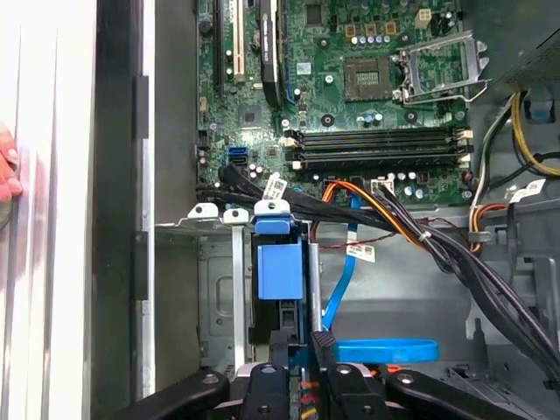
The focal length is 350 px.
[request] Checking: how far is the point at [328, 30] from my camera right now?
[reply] 32.8 cm.
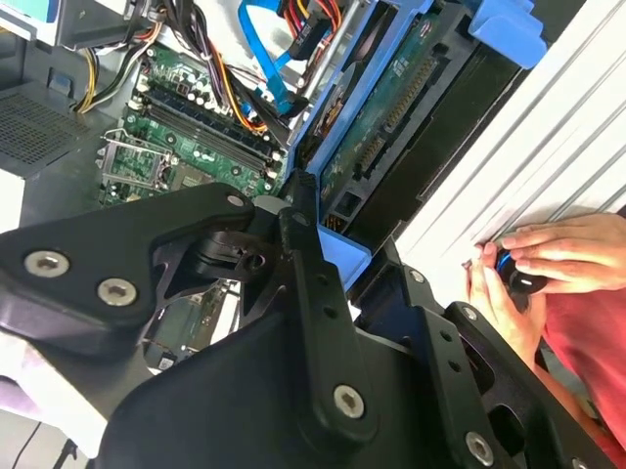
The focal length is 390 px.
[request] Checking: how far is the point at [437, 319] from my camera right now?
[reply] 9.6 cm.
